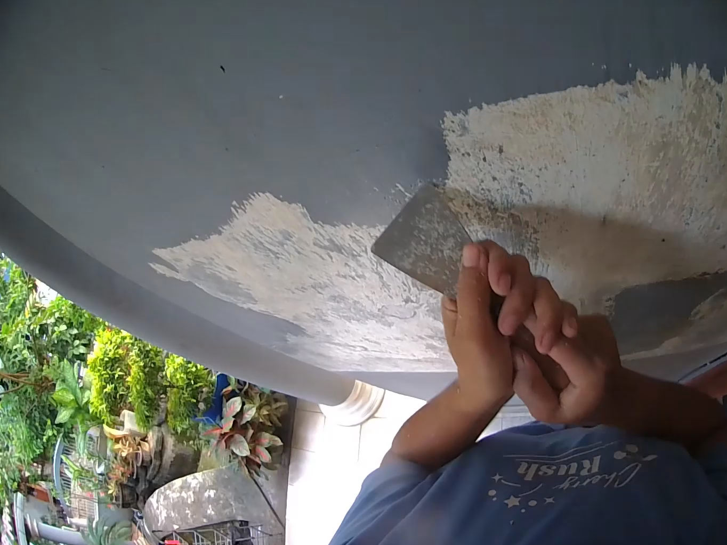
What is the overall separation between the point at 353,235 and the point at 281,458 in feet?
6.819

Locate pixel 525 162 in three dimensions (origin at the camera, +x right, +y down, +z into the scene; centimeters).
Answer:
(9.5, -6.7, 17.0)

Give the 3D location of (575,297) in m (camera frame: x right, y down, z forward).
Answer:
(0.237, 0.029, 0.312)

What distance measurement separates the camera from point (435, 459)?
0.298 metres

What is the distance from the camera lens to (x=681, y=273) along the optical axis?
22.6 centimetres

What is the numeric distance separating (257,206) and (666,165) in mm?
303

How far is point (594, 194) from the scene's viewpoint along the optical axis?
178 millimetres

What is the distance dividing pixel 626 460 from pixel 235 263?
43.4cm

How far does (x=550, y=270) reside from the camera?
27.6cm

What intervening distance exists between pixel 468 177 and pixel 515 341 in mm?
109

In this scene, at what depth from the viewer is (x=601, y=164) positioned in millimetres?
154

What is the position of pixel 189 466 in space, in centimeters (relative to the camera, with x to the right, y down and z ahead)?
(-185.0, 195.6, 257.4)

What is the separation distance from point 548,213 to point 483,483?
0.756 feet

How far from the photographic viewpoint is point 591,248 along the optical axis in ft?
0.764

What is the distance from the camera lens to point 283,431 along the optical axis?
1.998 m

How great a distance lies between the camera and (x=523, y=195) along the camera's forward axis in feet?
0.645

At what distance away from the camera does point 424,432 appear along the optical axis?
0.999 feet

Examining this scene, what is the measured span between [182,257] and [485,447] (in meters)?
0.405
